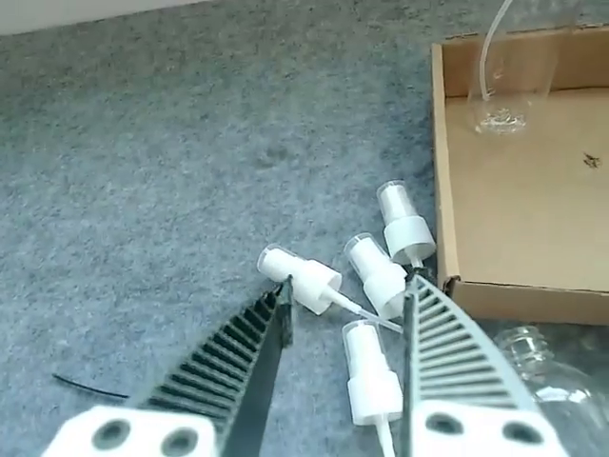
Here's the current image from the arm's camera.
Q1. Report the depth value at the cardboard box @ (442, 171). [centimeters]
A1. 20.0 centimeters

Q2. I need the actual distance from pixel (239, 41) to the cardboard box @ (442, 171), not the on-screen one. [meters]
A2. 0.234 meters

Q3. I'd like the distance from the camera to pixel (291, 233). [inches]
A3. 9.8 inches

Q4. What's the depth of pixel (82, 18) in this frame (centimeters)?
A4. 42.3 centimeters

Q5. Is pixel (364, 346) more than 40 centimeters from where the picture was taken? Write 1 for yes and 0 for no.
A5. 0

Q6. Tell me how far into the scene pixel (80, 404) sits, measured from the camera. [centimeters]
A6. 22.0 centimeters

